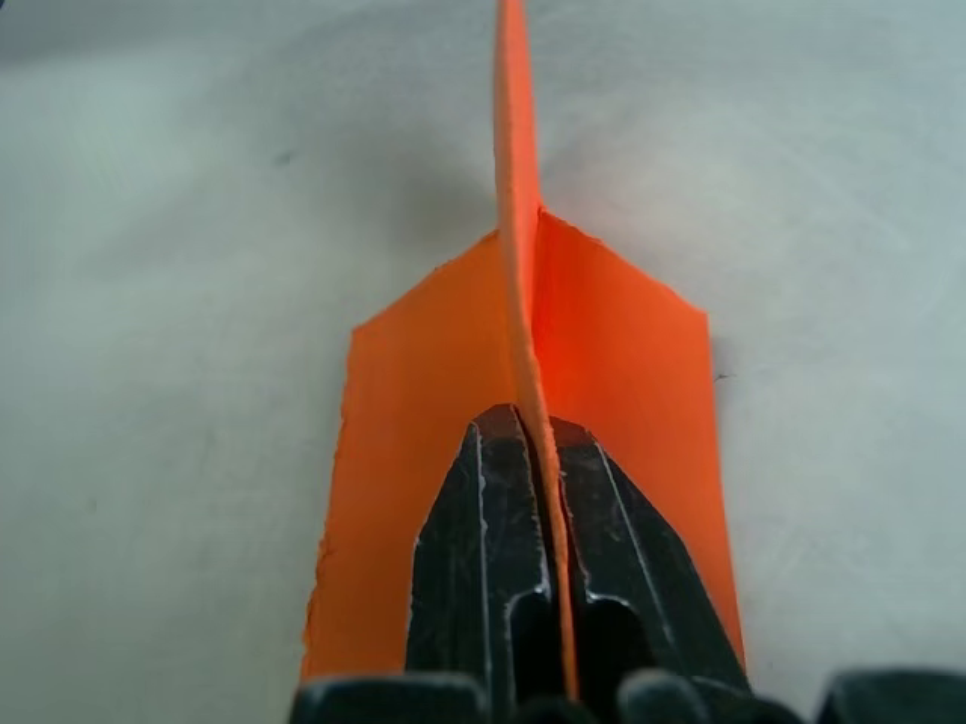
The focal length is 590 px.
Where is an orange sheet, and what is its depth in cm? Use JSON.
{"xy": [622, 370], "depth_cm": 11.0}
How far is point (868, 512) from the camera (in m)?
0.095
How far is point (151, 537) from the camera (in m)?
0.111
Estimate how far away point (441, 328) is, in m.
0.120
